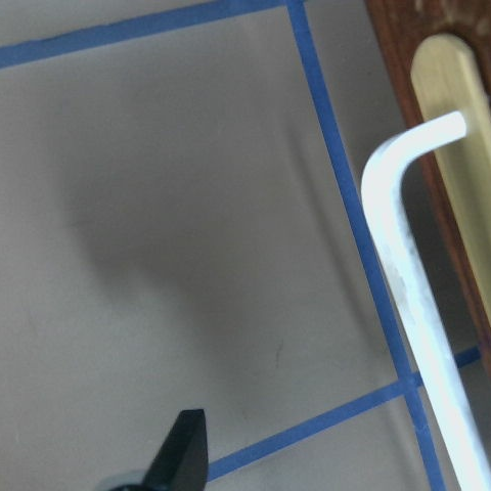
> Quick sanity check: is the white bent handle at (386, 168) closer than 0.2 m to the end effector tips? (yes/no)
yes
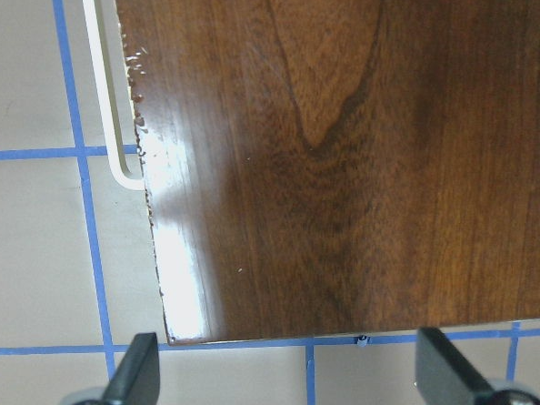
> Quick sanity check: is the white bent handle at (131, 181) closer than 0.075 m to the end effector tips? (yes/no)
no
